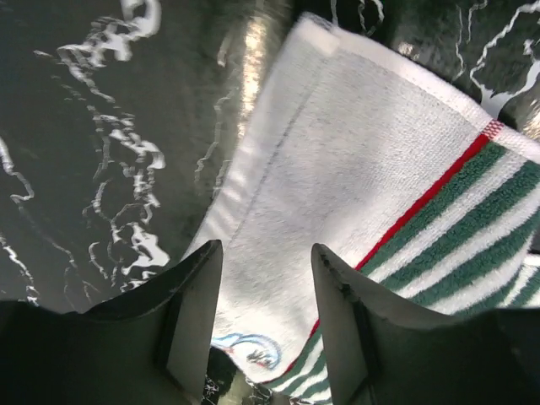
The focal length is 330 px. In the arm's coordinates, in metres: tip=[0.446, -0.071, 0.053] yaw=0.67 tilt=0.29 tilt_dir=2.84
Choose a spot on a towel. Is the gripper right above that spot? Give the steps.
Towel: at (364, 158)
Where the gripper would land: (276, 214)
Offset right in the picture ≈ 0.040 m
Offset up in the picture ≈ 0.034 m
Picture right, in the arm's axes = (cos(yaw), sin(yaw)) = (cos(0.67), sin(0.67)) = (0.784, 0.621)
Picture up, in the arm's axes = (-sin(yaw), cos(yaw)) = (-0.621, 0.784)
Move = offset right × picture right + offset up × picture up = 0.040 × (0.784, 0.621) + 0.034 × (-0.621, 0.784) = (0.010, 0.051) m
Target = tip + move = (0.446, -0.071) + (0.010, 0.051) = (0.456, -0.020) m
Length of the move = √(0.010² + 0.051²) = 0.052 m
Lined up (within 0.02 m)? 0.052 ≥ 0.02, so no
